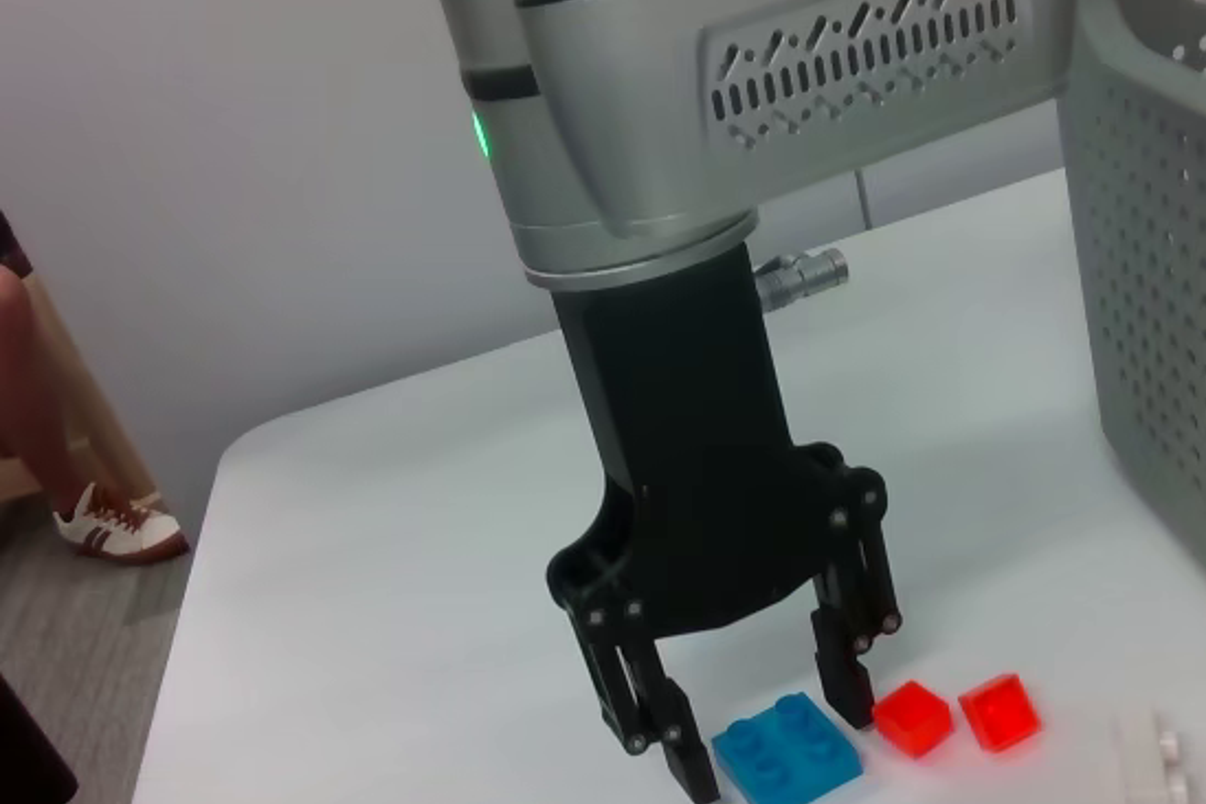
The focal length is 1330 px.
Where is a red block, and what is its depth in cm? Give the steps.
Position in the image: (998, 708)
Endpoints: (985, 684), (1015, 743)
Span in the image = √((1015 - 985)² + (743 - 684)²) = 66 px
Actual span ≈ 1.7 cm
Depth = focal length · actual span / span in the image = 1330 · 1.7 / 66 = 34.3 cm
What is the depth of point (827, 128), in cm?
26.9
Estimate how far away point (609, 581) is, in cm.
32.3
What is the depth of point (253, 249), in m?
0.651
